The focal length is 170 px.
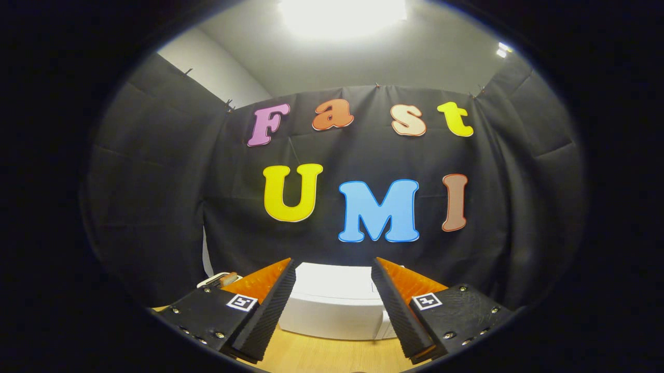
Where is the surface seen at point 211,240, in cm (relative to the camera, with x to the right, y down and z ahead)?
(-73.1, 31.9, 76.2)

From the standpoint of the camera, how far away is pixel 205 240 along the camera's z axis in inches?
30.20

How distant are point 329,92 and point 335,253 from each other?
3.330 feet

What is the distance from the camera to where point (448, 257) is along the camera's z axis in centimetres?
61.7

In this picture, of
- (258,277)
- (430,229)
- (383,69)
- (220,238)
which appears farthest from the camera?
(383,69)

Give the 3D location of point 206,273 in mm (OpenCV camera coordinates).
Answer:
(-816, 575, 704)

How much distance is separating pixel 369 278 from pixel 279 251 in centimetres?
43.9

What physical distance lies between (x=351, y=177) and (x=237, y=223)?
0.63 metres

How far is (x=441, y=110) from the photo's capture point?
715 millimetres

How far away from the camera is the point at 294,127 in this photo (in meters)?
0.83

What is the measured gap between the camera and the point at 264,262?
720 millimetres

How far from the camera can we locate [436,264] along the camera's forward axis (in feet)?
2.04

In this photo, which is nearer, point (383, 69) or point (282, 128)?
point (282, 128)

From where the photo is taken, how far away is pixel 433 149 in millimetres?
684

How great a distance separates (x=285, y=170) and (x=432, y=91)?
40.99 inches

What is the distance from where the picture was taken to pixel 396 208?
65.9cm

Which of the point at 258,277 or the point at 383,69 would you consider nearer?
the point at 258,277

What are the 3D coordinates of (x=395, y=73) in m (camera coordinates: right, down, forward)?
(0.715, -1.684, 1.487)

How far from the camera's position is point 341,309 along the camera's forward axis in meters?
0.32

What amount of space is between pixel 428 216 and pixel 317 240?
0.49 meters

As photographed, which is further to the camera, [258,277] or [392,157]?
[392,157]

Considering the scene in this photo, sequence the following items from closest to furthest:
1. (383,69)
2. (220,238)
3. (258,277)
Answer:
(258,277)
(220,238)
(383,69)

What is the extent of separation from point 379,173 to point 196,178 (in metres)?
0.99
